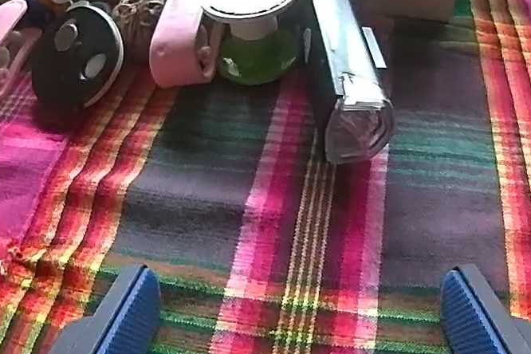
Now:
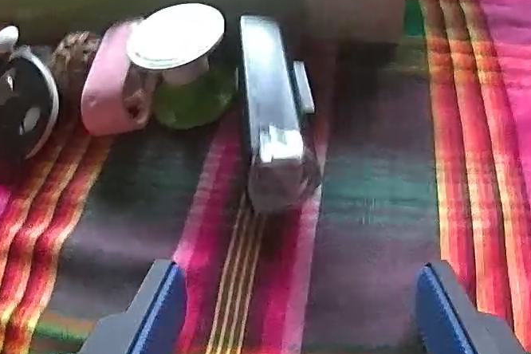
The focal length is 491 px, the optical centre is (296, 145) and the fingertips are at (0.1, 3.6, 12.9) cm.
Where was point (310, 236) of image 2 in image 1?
[380, 186]
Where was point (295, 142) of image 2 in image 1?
[375, 90]
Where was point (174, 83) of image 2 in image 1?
[243, 38]
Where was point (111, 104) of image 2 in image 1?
[182, 54]
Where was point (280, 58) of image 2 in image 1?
[350, 19]
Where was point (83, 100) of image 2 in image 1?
[151, 49]
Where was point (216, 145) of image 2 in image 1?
[282, 101]
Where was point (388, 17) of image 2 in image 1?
out of view
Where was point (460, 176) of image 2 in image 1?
[514, 140]
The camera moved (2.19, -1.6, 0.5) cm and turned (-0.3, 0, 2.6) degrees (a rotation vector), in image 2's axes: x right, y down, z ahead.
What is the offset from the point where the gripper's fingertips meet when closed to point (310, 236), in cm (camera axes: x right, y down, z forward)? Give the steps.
Same point in image 1: (380, 186)
Lens distortion: small
With the camera's turn undone = (380, 186) rotated by (0.3, 0, -2.6) degrees = (382, 180)
Parallax in x = 382 - 310 = 72 px
Pixels from centre = 382 - 296 = 86 px
Depth = (focal length * move right - pixels from centre * move ahead) / parallax = (491 * 2.19 - 86 * 0.5) / 72 = (1075.29 - 43) / 72 = 1032.29 / 72 = 14.3 cm
Right of the camera = (x - centre x) * depth / focal length = (310 - 296) * 14.3 / 491 = 0.4 cm
Down from the camera = (y - centre y) * depth / focal length = (236 - 145) * 14.3 / 491 = 2.7 cm
Offset = (right, down, depth) - fingertips = (0.4, 2.7, 14.3) - (0.1, 3.6, 12.9) = (0.3, -0.9, 1.4) cm
Is that point where the fingertips would close? no
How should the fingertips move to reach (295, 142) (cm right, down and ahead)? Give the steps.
Same point in image 1: (375, 90)
Lens distortion: small
With the camera's turn undone = (375, 90) rotated by (0.3, 0, -2.6) degrees = (372, 84)
Parallax in x = 372 - 295 = 77 px
Pixels from centre = 372 - 296 = 76 px
Depth = (focal length * move right - pixels from centre * move ahead) / parallax = (491 * 2.19 - 76 * 0.5) / 77 = (1075.29 - 38) / 77 = 1037.29 / 77 = 13.5 cm
Right of the camera = (x - centre x) * depth / focal length = (295 - 296) * 13.5 / 491 = 0.0 cm
Down from the camera = (y - centre y) * depth / focal length = (142 - 145) * 13.5 / 491 = -0.1 cm
Offset = (right, down, depth) - fingertips = (0.0, -0.1, 13.5) - (0.1, 3.6, 12.9) = (-0.1, -3.7, 0.6) cm
Is that point where the fingertips would close? no
